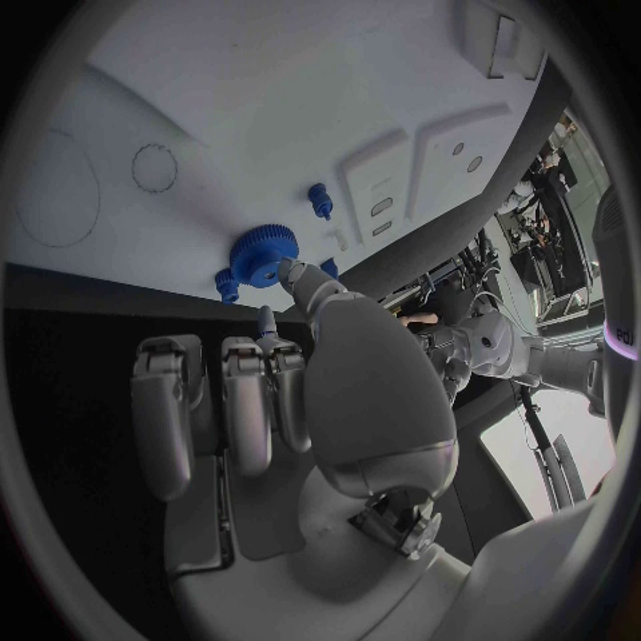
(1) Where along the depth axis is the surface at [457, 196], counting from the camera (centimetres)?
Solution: About 17.2 cm from the camera.
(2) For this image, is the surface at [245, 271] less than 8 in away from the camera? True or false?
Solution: True.
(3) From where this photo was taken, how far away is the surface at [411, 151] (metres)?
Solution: Estimated at 0.103 m.
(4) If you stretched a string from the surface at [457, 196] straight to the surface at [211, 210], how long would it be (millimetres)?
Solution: They're about 272 mm apart.
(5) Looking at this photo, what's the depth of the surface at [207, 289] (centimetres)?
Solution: Close to 15.0 cm.
